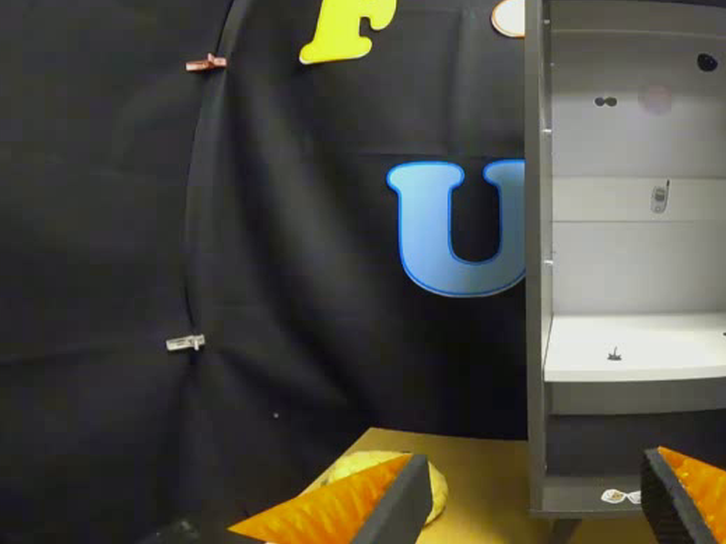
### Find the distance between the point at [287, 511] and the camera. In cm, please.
about 11 cm

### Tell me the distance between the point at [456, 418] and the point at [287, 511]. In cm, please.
about 86 cm

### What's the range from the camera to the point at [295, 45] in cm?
about 95 cm

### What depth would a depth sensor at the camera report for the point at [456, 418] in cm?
about 89 cm

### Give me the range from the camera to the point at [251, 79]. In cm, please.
about 98 cm

